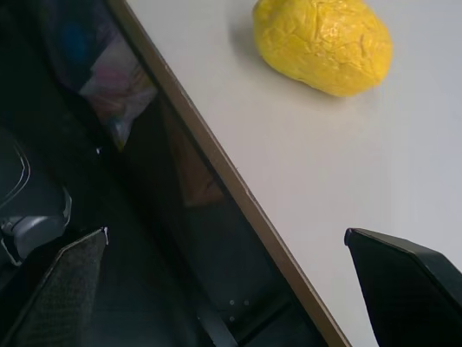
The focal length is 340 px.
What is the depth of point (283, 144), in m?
0.198
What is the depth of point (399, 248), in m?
0.079
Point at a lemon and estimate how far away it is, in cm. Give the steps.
Location: (331, 45)
Endpoints: (257, 48), (392, 48)
Apparent size = 392 - 257 = 135 px
True size ~ 7.4 cm
Distance from the camera = focal length * true size / apparent size = 340 * 7.4 / 135 = 18.6 cm
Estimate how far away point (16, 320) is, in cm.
5.9
